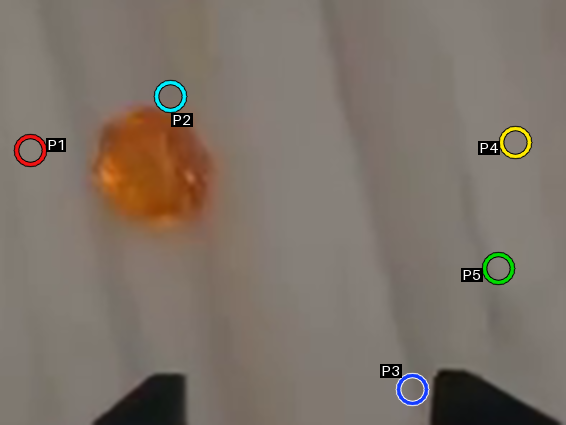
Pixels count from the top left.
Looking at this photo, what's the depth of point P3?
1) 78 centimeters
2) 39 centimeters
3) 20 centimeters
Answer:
3
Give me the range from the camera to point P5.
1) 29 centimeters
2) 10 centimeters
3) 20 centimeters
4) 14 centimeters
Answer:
3
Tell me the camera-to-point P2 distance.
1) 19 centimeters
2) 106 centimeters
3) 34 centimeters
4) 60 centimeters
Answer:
1
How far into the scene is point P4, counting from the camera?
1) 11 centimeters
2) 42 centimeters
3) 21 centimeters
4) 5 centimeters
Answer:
3
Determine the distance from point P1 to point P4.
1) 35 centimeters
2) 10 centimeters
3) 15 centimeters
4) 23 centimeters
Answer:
2
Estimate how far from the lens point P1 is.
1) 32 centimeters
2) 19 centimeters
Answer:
2
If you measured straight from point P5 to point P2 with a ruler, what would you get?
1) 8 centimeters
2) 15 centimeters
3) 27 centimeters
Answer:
1
